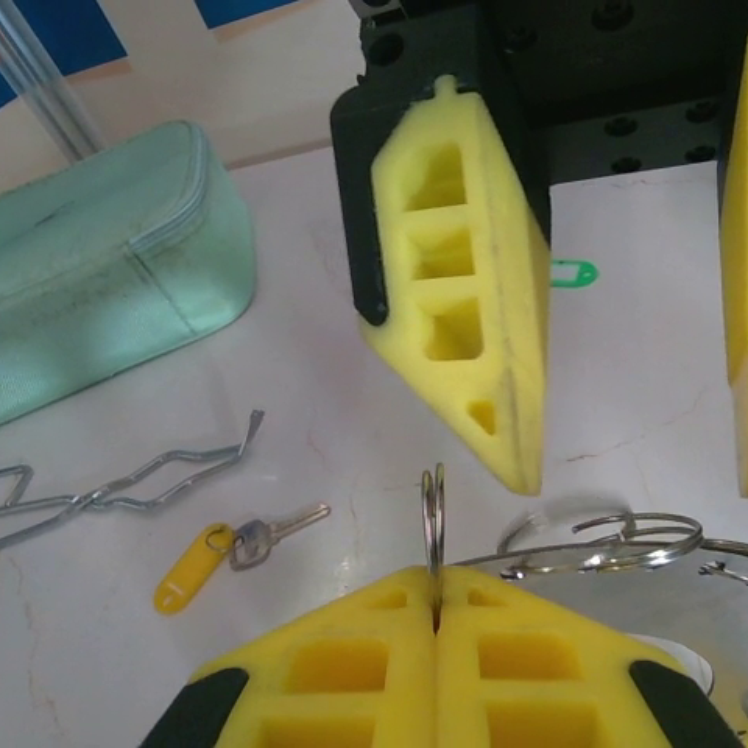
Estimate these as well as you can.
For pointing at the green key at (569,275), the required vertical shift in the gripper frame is down.
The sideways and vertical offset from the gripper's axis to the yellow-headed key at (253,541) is 9 cm left and 13 cm down.
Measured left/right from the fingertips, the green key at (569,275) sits 8 cm right.
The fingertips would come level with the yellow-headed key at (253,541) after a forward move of 16 cm.
